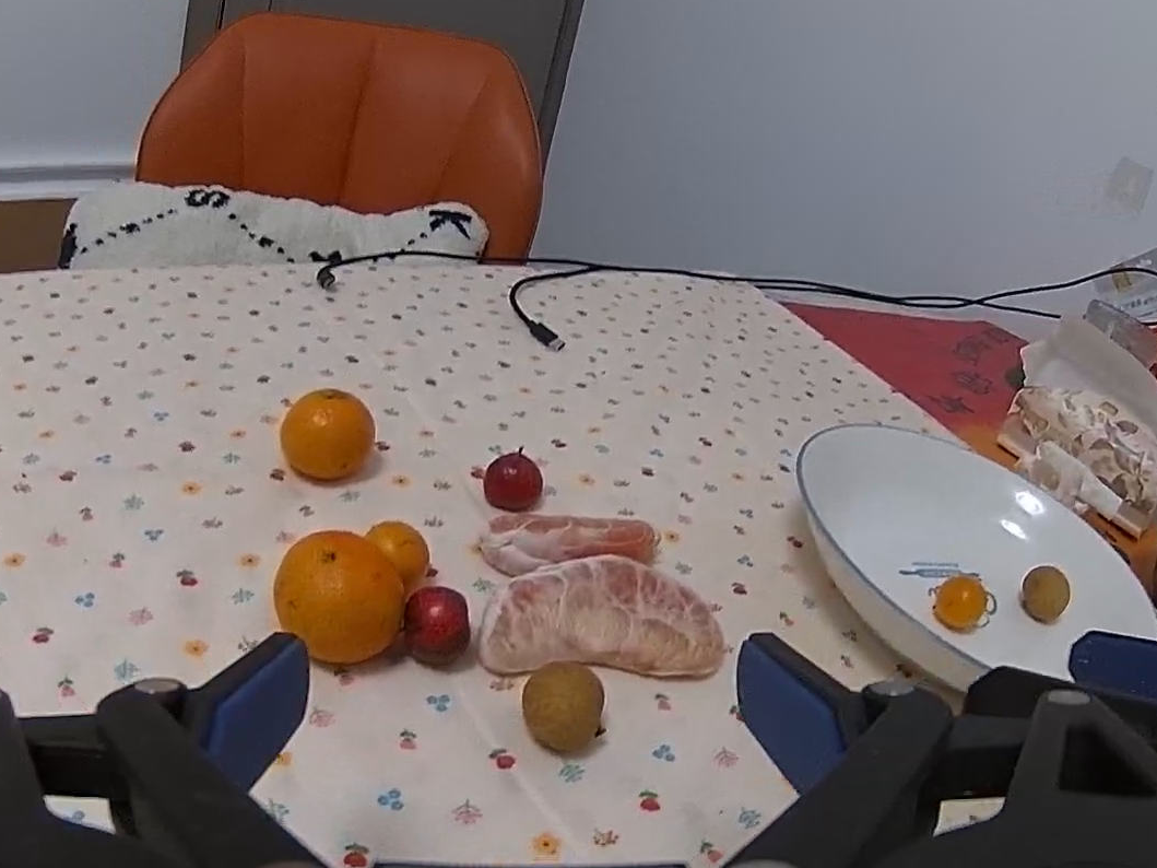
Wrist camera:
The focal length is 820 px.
Depth-wise, of the wide white plate and the small orange seen at (326, 430), the nearer is the small orange.
In reality, the small orange seen at (326, 430) is 1.6 inches wide.
The estimated distance from the wide white plate seen at (902, 508) to the small orange seen at (326, 430) is 11.5 inches.
